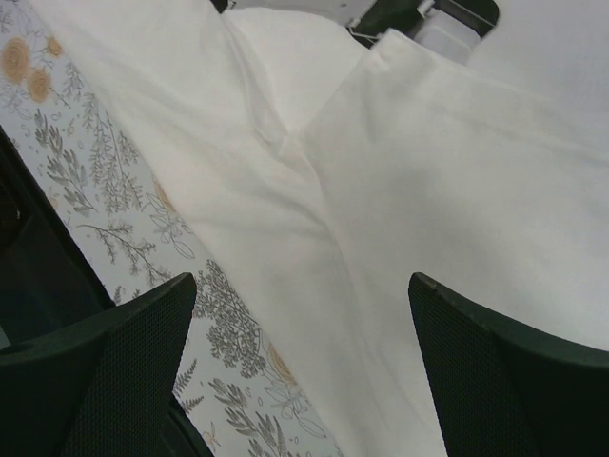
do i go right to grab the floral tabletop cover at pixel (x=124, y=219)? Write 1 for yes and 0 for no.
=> 0
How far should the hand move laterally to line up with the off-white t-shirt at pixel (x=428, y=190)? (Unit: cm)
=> right by 6.9 cm
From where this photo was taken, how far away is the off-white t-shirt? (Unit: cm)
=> approx. 20.6 cm
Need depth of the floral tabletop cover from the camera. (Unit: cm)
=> approx. 29.4 cm
